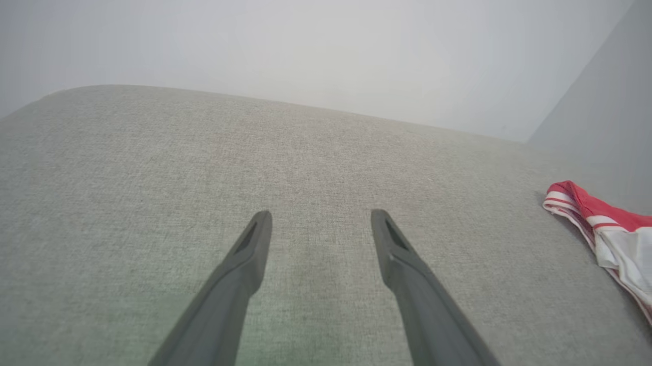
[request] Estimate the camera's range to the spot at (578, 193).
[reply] Approx. 23.4 cm
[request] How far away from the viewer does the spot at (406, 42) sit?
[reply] Approx. 50.2 cm
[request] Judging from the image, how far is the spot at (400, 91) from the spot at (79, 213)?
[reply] Approx. 56.6 cm
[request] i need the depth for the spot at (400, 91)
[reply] Approx. 56.4 cm
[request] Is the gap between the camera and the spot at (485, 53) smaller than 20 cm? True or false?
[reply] False
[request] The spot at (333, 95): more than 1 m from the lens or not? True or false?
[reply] False
